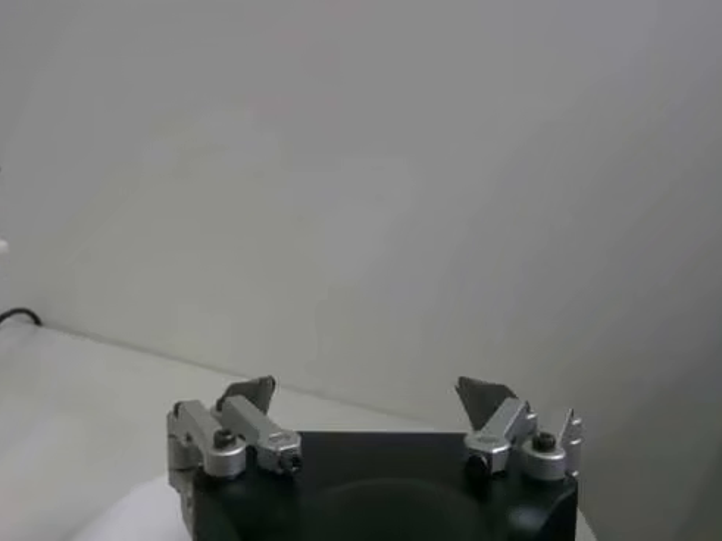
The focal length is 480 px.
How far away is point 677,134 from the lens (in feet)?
1.62

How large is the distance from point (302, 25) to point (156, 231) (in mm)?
281

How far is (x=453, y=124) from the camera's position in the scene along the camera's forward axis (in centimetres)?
50.7

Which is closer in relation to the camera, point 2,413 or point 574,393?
point 2,413

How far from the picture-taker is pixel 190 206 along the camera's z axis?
1.797 ft

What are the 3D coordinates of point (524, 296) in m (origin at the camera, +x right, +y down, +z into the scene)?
(0.179, 0.028, 0.537)

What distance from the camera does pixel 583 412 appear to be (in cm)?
55.9

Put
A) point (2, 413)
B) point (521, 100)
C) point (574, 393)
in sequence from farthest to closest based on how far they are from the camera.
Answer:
point (574, 393) → point (521, 100) → point (2, 413)

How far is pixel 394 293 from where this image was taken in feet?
1.79

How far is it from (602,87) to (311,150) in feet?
1.00

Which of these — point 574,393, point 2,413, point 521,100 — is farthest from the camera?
point 574,393

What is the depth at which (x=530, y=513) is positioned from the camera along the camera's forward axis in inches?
5.09

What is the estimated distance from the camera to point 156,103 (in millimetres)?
535

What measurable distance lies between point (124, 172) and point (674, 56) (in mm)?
596

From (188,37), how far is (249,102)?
9.8 centimetres

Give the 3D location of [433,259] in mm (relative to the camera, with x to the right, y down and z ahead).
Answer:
(79, -12, 536)

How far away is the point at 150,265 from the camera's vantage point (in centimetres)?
56.1

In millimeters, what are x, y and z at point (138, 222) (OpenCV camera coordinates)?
(-261, -56, 555)

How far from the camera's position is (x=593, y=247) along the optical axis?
522mm

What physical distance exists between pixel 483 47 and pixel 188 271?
15.84 inches

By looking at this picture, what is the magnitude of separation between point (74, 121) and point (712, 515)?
87.6 cm

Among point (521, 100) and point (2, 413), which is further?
point (521, 100)
